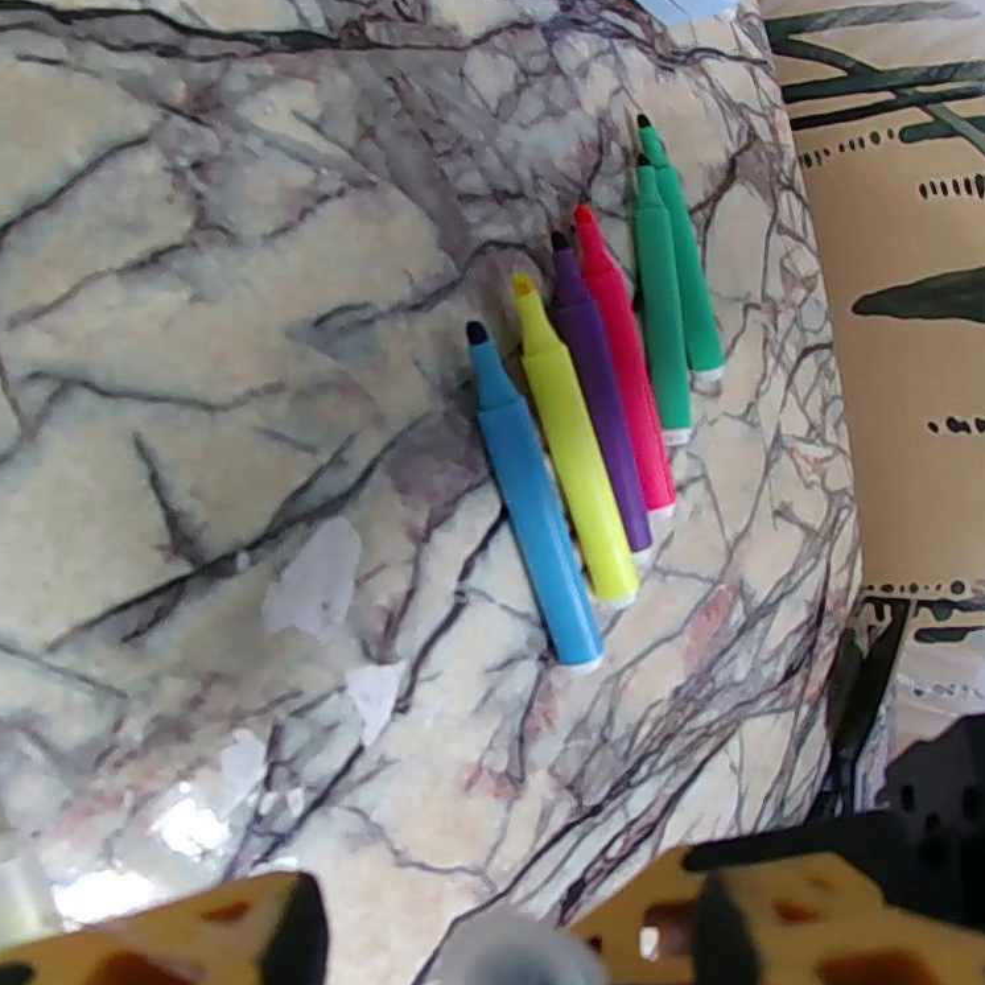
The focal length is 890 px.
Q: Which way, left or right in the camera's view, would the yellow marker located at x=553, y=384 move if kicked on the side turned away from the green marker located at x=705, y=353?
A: right
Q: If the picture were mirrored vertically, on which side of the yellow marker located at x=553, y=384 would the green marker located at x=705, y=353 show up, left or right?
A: right
